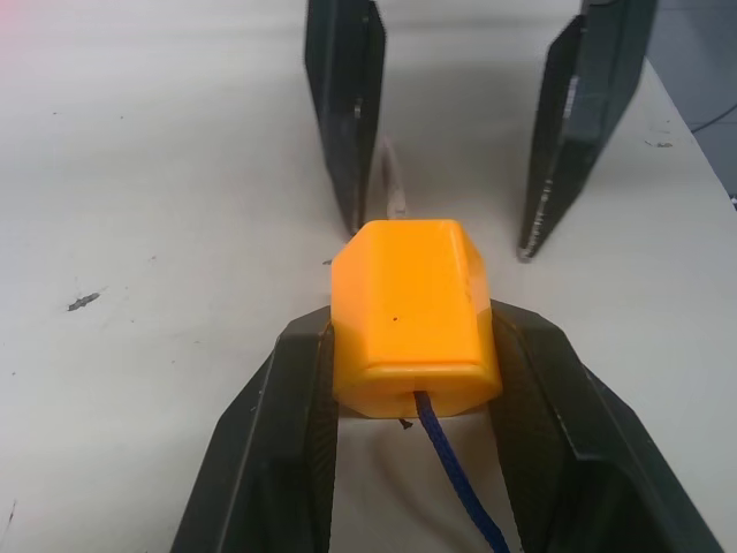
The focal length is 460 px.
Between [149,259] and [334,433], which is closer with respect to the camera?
[334,433]

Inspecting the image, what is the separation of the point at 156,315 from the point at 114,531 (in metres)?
0.05

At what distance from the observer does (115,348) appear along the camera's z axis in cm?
10.5

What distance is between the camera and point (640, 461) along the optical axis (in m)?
0.06

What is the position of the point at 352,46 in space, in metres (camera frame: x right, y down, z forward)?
(-0.003, -0.050, 0.097)

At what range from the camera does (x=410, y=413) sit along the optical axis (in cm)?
9.1

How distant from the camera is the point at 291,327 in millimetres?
83

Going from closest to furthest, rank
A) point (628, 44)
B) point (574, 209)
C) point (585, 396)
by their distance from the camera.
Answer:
point (585, 396), point (628, 44), point (574, 209)

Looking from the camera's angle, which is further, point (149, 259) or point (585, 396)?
point (149, 259)

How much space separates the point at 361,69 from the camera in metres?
0.10

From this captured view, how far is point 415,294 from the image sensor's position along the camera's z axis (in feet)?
0.26

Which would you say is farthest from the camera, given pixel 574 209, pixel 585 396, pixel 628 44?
pixel 574 209

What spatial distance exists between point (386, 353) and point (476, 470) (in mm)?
34

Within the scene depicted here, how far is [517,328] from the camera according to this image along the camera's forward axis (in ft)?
0.25

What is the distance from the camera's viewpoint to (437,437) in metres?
0.08

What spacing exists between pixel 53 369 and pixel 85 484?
1.14 inches

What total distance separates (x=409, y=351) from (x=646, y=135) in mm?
114

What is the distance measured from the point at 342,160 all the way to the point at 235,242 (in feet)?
0.12

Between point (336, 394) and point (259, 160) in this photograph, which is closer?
point (336, 394)

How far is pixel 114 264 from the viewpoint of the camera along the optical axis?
11.7 centimetres

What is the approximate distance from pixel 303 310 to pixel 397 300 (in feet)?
0.11

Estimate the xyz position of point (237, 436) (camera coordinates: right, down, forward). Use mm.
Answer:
(-19, 23, 64)

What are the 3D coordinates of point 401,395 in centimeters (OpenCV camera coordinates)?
(0.6, 2.1, 8.2)
